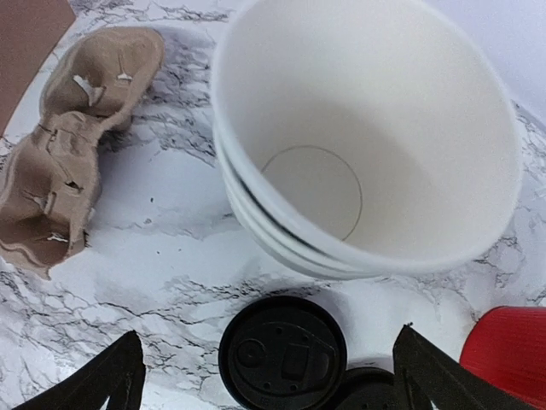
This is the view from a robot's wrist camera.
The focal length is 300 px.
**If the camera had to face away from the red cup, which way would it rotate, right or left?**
left

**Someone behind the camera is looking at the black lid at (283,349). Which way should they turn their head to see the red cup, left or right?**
right

